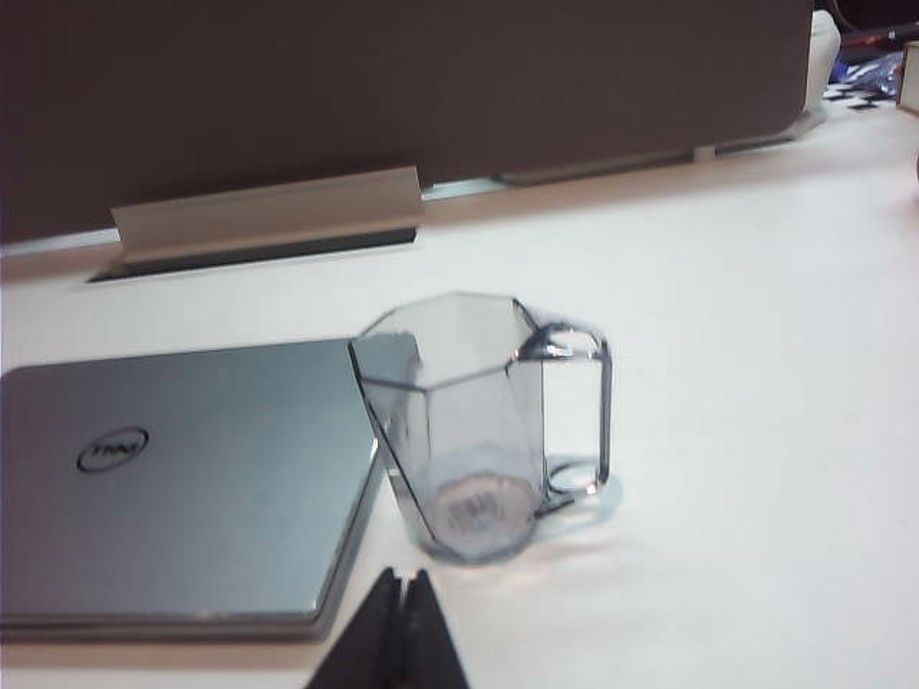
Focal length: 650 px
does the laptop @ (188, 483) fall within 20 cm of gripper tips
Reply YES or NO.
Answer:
NO
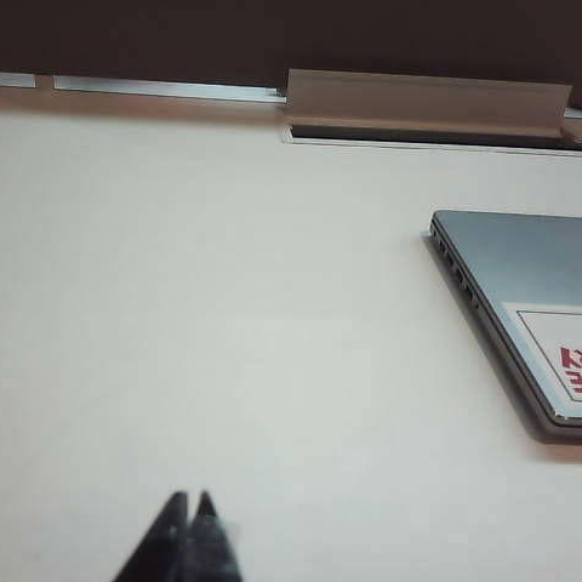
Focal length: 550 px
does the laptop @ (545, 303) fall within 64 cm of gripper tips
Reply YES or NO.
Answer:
YES
